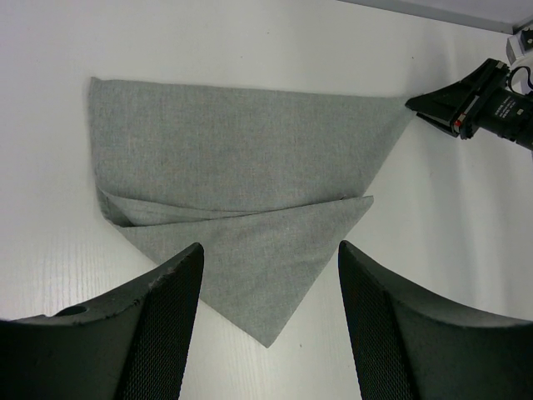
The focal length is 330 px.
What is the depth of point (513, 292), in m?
0.592
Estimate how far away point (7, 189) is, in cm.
32.1
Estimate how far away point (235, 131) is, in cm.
41.7
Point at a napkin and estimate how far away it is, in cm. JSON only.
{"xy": [241, 163], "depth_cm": 41.6}
